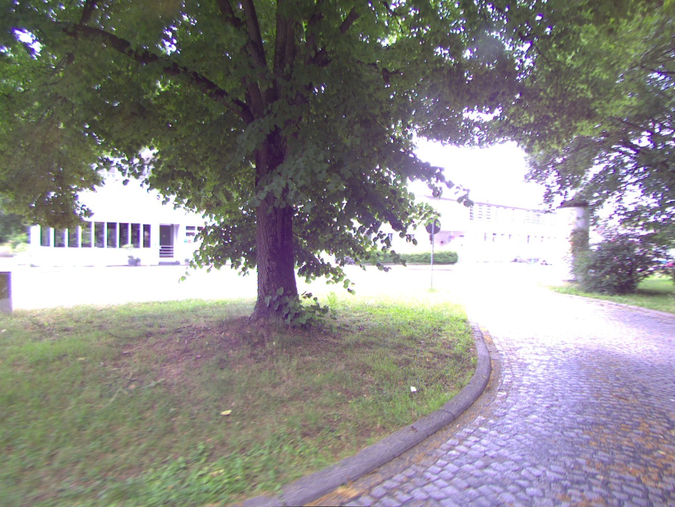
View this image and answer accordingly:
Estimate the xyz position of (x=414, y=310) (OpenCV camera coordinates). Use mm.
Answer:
(1813, 1293, 9827)

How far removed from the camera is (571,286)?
1661cm

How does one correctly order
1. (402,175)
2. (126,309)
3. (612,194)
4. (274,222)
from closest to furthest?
(402,175)
(274,222)
(126,309)
(612,194)

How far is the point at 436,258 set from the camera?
138 ft

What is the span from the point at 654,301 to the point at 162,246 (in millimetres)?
29195

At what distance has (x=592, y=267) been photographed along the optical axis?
54.6ft

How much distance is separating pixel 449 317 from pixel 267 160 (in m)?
5.43

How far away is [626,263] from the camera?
15591 millimetres

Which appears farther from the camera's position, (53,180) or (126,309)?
(126,309)

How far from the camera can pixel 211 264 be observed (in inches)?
311

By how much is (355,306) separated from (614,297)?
9211 millimetres

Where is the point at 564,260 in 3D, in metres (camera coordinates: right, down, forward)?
(9.87, 0.31, 18.32)

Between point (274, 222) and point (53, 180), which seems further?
point (53, 180)

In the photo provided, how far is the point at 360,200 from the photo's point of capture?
5572 mm

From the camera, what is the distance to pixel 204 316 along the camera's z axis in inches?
318

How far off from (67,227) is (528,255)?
63.7 m

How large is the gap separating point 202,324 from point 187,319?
37.5 inches

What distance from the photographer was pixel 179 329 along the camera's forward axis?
656 cm

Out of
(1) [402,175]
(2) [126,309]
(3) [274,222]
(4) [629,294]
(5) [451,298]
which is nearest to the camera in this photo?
(1) [402,175]

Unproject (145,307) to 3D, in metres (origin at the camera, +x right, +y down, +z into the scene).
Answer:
(-4.15, 1.12, 8.85)

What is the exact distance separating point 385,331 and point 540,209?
13.8 m

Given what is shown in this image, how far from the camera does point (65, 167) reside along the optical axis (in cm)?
703

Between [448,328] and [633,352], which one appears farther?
[448,328]
